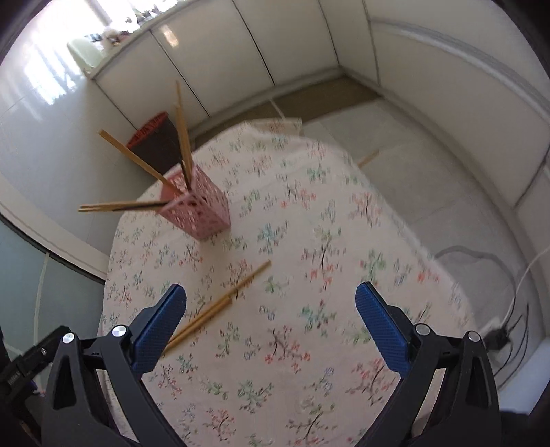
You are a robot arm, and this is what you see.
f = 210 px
How much farther away does the spot at x=246, y=202 sit than the spot at x=297, y=338 (cm)? No need to be exact. Just the number.
13
How much farther away does the spot at x=405, y=70 sit than the spot at x=301, y=255 (cm)? No need to be exact. Just the number.
21
How much farther away does the spot at x=114, y=266 sit than the spot at x=244, y=355 (cm)? No need to be exact. Just the number.
20
What is the distance between the camera and the spot at x=382, y=141 (cm)? No need to be exact. Just the number.
65
If you stretched a string from the spot at x=244, y=355 straight to the spot at x=297, y=338, how long would it be (cm)? No need to be exact. Just the number.
7
